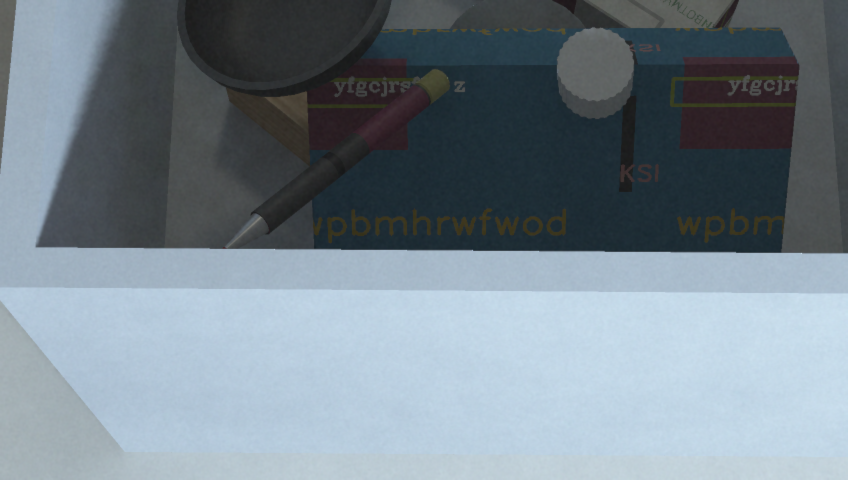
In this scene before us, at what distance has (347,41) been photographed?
1.913 ft

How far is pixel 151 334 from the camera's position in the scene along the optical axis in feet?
1.60

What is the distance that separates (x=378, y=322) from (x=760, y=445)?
8.66 inches

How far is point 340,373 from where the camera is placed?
20.88 inches

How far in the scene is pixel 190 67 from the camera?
70.2 cm

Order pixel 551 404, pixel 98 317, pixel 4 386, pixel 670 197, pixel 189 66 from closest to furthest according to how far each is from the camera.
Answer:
pixel 98 317
pixel 551 404
pixel 670 197
pixel 4 386
pixel 189 66

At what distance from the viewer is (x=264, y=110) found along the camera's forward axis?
669 millimetres

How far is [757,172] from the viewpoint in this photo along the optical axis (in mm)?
604

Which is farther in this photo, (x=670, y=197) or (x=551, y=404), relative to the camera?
(x=670, y=197)

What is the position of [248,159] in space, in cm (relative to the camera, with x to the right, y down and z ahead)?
(-7.3, -3.3, 68.9)

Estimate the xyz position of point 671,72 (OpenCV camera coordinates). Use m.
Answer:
(0.088, -0.059, 0.587)

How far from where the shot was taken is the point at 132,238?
1.967 ft

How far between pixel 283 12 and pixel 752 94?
0.17 m

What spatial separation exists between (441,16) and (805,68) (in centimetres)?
15.6

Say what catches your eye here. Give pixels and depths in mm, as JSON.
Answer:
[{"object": "cap", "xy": [595, 73], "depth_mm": 562}, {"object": "box", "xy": [555, 161], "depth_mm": 604}]

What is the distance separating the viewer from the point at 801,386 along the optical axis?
54.3 centimetres

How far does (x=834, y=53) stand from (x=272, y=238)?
247mm

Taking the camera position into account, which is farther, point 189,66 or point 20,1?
point 189,66
